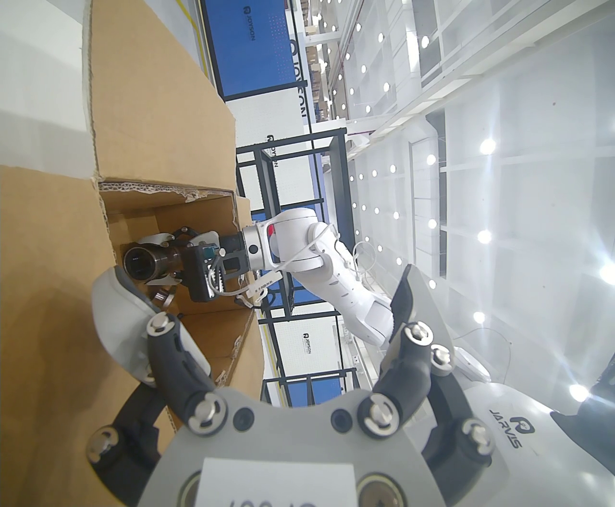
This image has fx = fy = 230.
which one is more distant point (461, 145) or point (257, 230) point (461, 145)
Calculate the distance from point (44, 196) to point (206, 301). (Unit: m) 0.19 m
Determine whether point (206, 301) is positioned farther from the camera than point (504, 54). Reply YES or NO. NO
